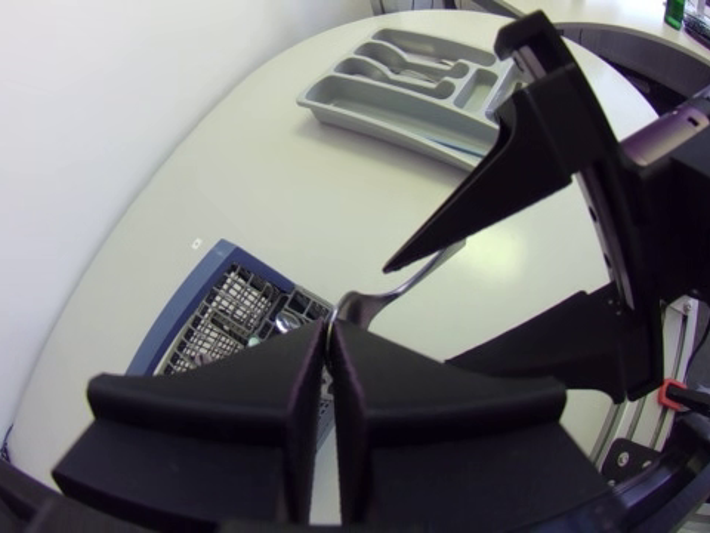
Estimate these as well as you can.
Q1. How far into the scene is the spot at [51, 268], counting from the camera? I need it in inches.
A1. 18.9 inches

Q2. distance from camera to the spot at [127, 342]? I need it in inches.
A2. 17.5 inches

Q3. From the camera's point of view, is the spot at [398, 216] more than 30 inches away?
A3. no

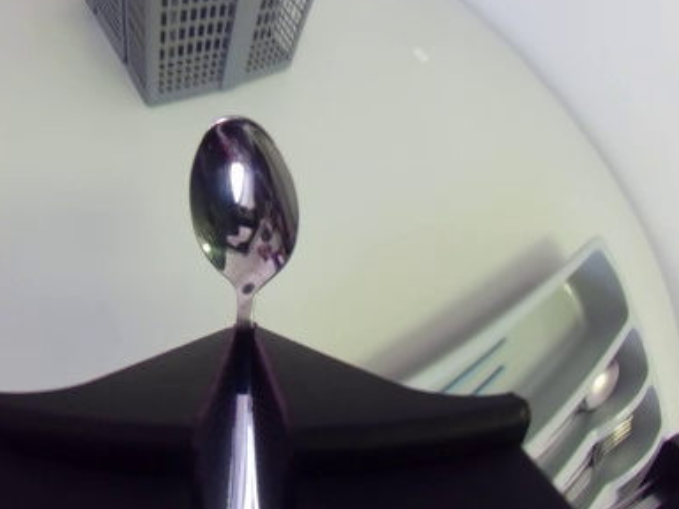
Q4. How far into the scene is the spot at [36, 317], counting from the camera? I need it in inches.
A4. 7.3 inches

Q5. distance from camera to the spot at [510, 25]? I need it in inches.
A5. 22.6 inches

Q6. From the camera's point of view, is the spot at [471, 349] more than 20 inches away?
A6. no

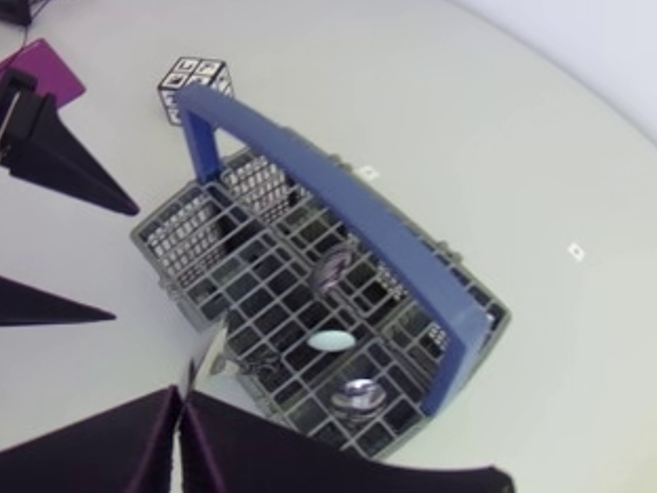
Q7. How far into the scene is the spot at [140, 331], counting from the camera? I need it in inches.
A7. 15.6 inches

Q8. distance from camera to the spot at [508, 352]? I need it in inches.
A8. 15.5 inches

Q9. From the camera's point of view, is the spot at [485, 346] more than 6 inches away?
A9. yes

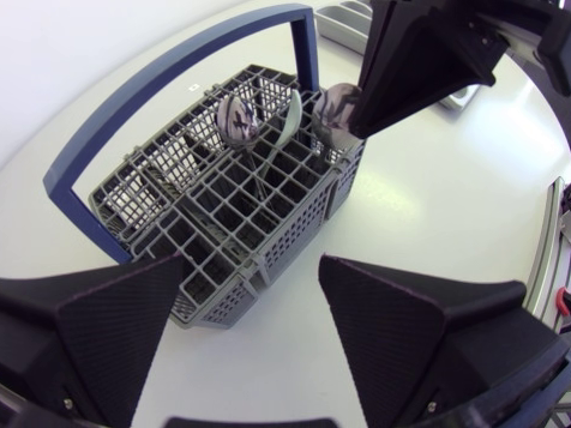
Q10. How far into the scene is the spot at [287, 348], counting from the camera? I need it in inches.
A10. 9.8 inches

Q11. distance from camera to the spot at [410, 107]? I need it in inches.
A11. 4.8 inches

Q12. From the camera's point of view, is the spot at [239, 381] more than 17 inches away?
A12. no

